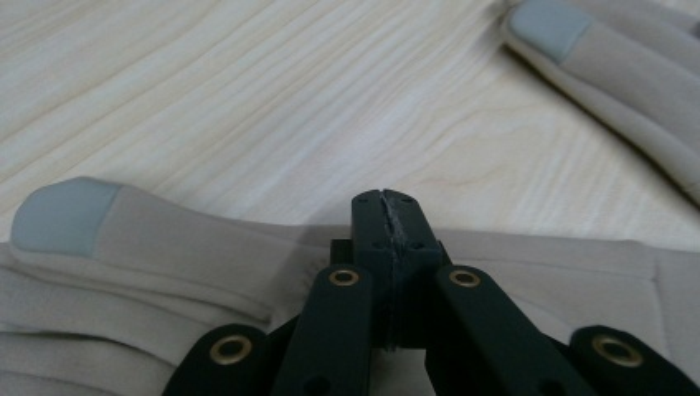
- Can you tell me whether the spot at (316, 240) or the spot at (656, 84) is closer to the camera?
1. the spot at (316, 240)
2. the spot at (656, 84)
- 1.
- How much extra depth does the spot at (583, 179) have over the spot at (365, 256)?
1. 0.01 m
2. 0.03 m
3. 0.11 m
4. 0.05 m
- 4.
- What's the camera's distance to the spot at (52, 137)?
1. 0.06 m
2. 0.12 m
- 2.
